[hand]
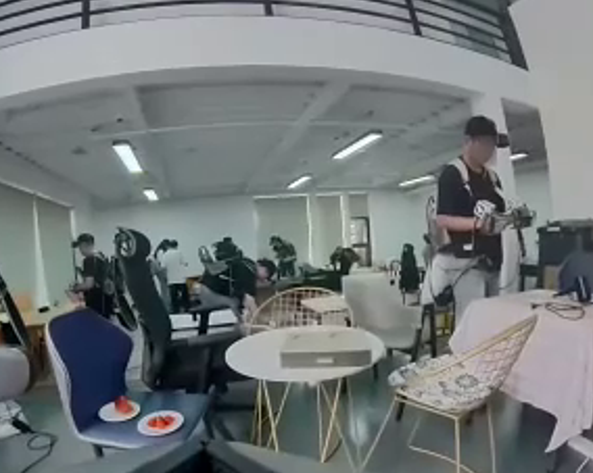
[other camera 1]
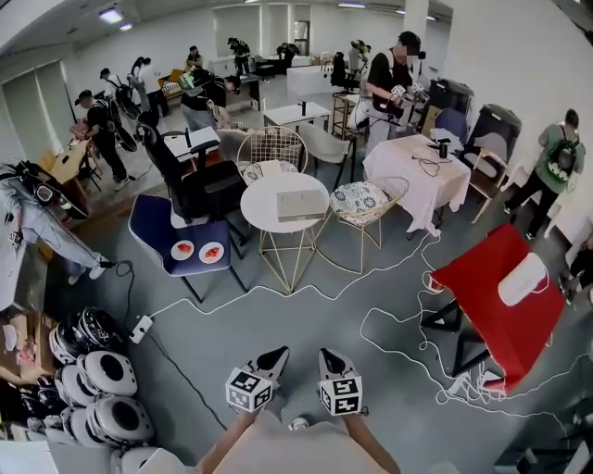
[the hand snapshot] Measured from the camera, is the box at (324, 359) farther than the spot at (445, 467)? no
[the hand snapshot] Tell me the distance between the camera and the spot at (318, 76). about 2.60 meters
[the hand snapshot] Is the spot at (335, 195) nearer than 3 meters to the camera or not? no
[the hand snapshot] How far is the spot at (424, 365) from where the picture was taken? about 1.21 meters
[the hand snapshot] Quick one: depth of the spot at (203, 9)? about 2.38 meters
